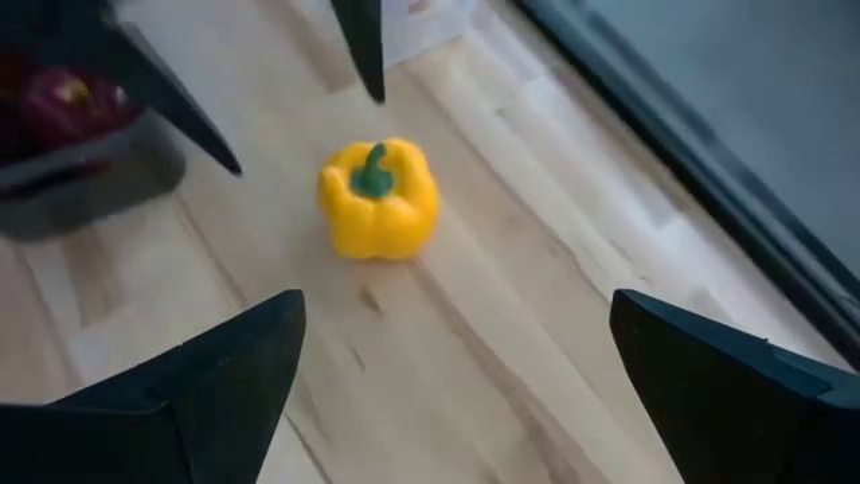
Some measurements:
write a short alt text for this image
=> a yellow bell pepper on a light wood surface, seen between dark gripper fingers.
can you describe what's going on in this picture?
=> a robot gripper's dark fingers reach in from the edges over a light wooden surface with a yellow bell pepper on it. off to the left is a gray container with dark red round items in it, and a dark-edged gray surface runs along the upper right. the image is a bit blurry.
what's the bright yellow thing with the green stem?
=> a yellow bell pepper
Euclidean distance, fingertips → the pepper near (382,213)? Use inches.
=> 6.0
